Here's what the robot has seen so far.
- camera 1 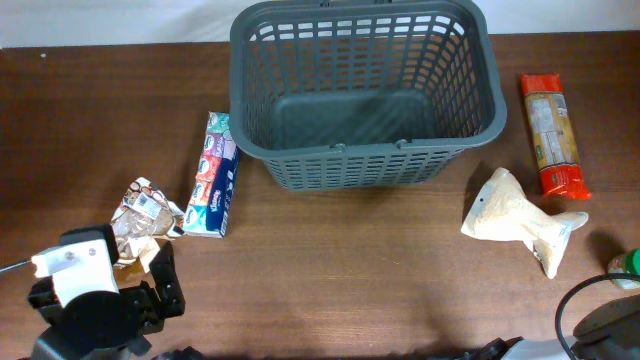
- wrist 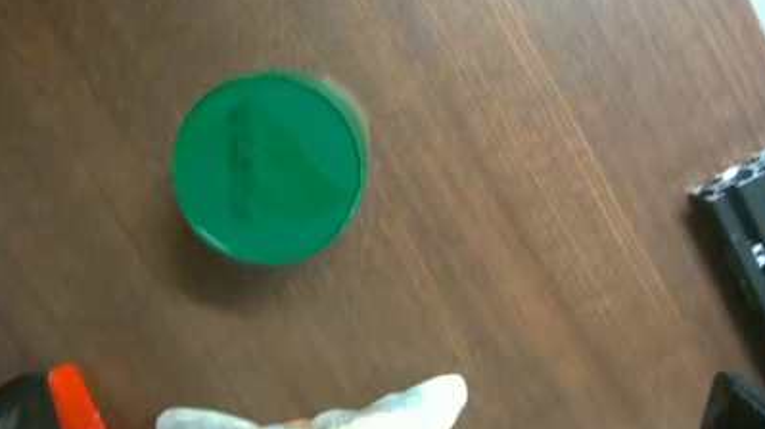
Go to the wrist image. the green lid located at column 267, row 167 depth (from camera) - 21 centimetres
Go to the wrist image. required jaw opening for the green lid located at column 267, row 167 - 7 centimetres
